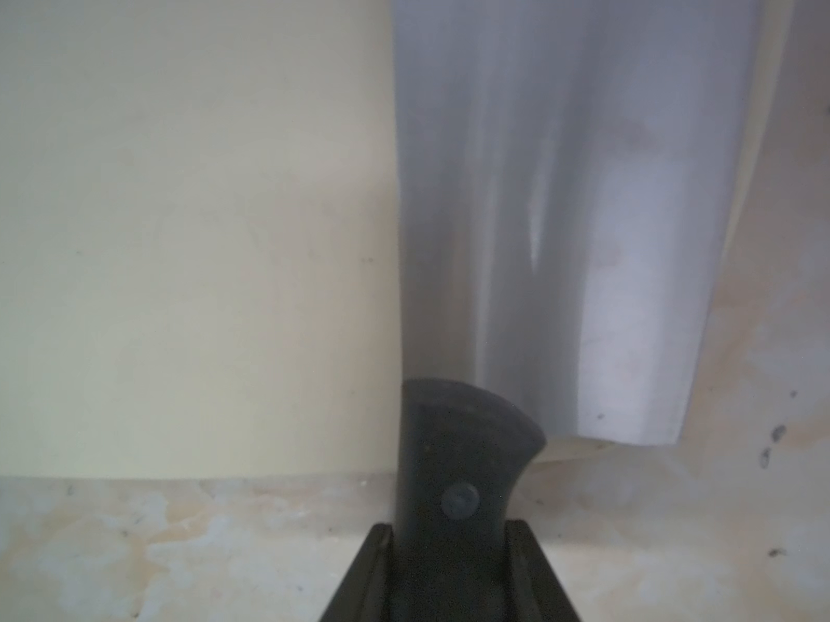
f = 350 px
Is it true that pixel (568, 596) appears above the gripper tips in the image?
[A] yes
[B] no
B

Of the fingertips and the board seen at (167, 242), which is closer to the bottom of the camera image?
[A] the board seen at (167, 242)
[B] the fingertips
B

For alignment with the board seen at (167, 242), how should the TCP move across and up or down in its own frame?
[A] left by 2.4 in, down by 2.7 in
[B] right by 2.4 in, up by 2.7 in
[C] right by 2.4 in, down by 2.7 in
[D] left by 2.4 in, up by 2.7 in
D

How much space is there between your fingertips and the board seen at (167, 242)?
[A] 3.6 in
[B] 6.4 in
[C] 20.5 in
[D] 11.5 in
A

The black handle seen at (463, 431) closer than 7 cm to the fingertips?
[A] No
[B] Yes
B

